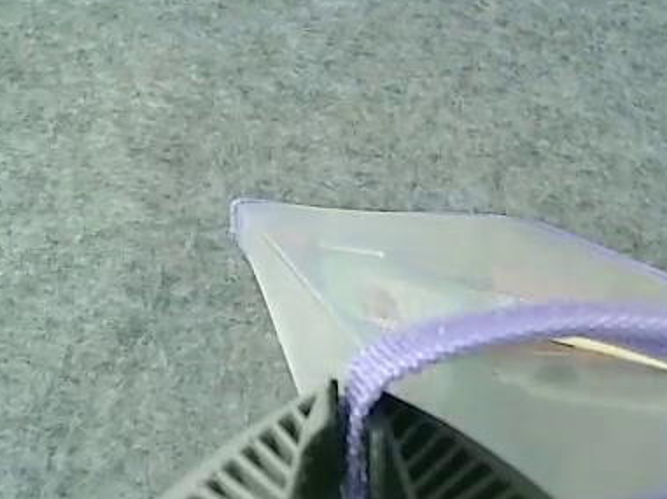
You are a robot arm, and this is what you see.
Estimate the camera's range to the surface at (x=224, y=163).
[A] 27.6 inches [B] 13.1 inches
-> B
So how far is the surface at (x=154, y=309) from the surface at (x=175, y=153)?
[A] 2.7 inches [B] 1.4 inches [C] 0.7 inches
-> A
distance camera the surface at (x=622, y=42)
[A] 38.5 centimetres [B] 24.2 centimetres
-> A
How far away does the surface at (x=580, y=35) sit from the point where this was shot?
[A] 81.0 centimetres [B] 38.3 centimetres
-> B
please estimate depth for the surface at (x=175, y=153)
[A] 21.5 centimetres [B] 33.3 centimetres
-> B
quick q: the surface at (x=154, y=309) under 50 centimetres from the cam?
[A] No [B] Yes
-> B
